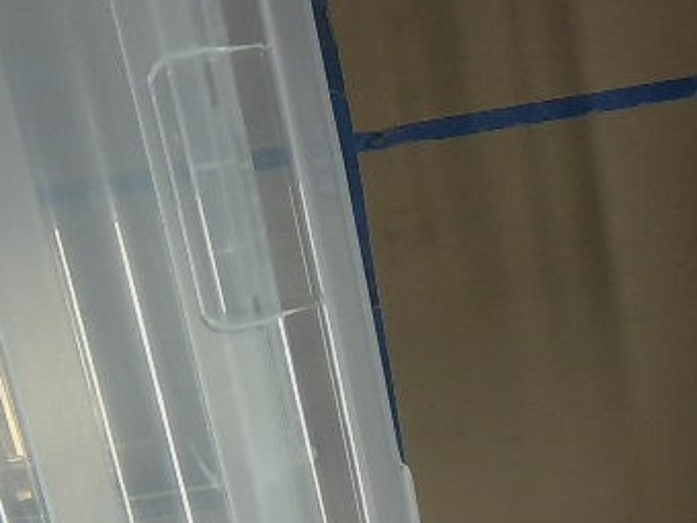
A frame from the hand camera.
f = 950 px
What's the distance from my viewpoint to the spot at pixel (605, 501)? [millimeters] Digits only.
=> 501
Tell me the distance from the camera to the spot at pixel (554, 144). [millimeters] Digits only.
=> 472
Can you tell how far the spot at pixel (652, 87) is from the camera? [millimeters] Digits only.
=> 467
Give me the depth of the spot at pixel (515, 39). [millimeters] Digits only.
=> 465
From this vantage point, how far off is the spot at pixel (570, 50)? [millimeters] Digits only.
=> 465
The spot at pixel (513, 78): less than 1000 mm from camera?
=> Yes.
